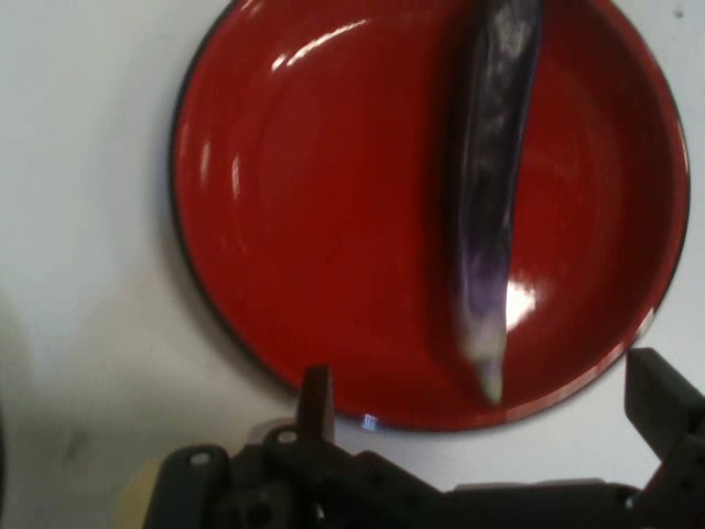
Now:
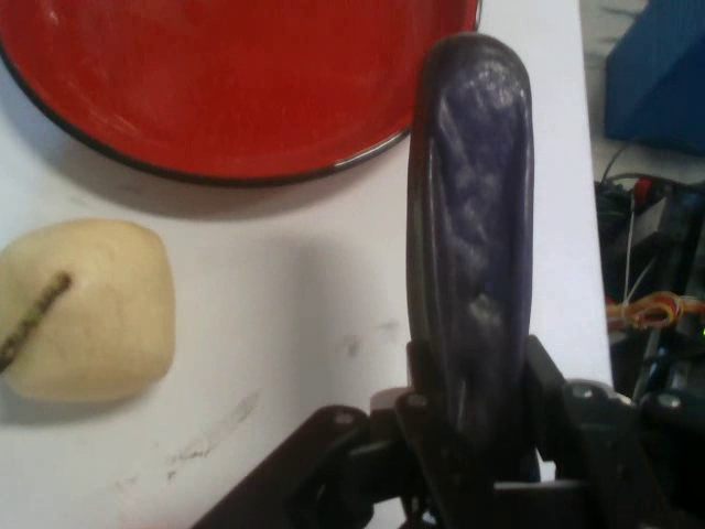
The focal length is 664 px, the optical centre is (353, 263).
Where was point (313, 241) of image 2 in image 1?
[424, 469]
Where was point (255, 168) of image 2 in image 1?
[388, 400]
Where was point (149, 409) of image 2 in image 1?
out of view
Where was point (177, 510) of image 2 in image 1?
out of view
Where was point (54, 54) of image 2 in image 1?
[226, 218]
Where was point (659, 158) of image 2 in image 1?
out of view
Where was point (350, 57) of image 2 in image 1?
[515, 275]
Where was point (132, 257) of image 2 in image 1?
out of view
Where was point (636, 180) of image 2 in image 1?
out of view
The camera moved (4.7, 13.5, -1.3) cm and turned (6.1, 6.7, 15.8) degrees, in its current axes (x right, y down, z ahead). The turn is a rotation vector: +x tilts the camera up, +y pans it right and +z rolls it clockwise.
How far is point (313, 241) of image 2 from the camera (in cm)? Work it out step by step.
In image 1: (424, 469)
Lens distortion: small
Corrected for the turn = (424, 469) rotated by (-6.1, -6.7, -15.8) degrees = (413, 528)
Shift in y = 528 − 241 = 287 px
Pixels from centre = 528 − 263 = 265 px
Depth = (focal length × move down − pixels from centre × move ahead) / shift = (664 × 13.5 − 265 × (-1.3)) / 287 = (8964 − (-344.5)) / 287 = 9308.5 / 287 = 32.4 cm
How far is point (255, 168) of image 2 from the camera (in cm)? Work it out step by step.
In image 1: (388, 400)
Lens distortion: small
Corrected for the turn = (388, 400) rotated by (-6.1, -6.7, -15.8) degrees = (358, 470)
Shift in y = 470 − 168 = 302 px
Pixels from centre = 470 − 263 = 207 px
Depth = (focal length × move down − pixels from centre × move ahead) / shift = (664 × 13.5 − 207 × (-1.3)) / 302 = (8964 − (-269.1)) / 302 = 9233.1 / 302 = 30.6 cm
